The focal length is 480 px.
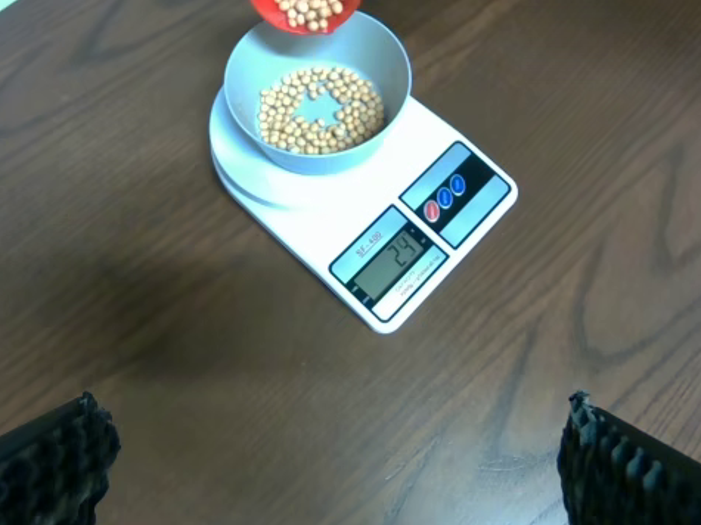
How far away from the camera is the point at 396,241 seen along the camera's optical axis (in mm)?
338

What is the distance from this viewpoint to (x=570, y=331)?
1.102 ft

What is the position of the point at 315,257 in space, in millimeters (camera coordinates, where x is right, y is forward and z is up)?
(-25, 330, 4)

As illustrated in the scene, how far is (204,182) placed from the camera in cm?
37.6

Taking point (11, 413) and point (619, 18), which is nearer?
point (11, 413)

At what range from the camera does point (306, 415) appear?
31.7 centimetres

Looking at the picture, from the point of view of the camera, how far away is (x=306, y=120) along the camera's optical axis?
340 millimetres

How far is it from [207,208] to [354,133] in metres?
0.128

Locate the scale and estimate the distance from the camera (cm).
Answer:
[425, 241], 34.0 cm

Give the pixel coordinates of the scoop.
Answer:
(303, 11)

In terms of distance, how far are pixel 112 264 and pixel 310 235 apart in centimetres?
15.2

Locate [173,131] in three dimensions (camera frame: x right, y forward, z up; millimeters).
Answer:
(-146, 391, 108)

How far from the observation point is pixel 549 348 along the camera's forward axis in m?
0.331

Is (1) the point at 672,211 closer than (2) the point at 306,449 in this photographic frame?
No

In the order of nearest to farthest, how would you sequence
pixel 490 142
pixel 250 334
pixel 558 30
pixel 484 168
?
pixel 250 334 → pixel 484 168 → pixel 490 142 → pixel 558 30

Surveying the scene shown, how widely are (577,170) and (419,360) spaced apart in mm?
198

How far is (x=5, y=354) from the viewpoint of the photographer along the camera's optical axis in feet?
1.082

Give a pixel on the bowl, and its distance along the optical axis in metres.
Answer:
(374, 58), 0.342 metres

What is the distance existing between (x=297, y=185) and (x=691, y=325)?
29.1 centimetres

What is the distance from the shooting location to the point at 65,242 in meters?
0.359
